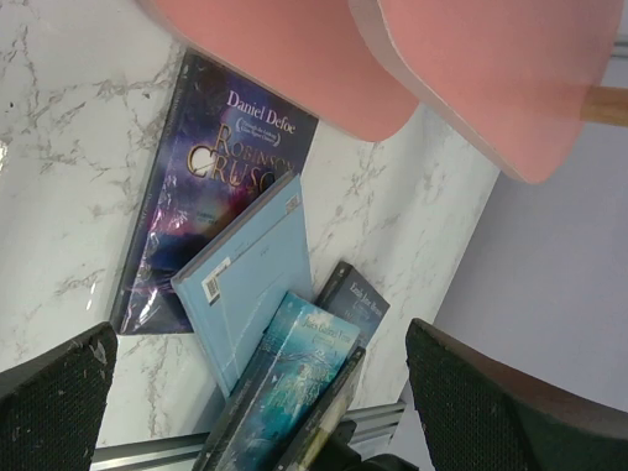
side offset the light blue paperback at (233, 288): Left: 0.024 m
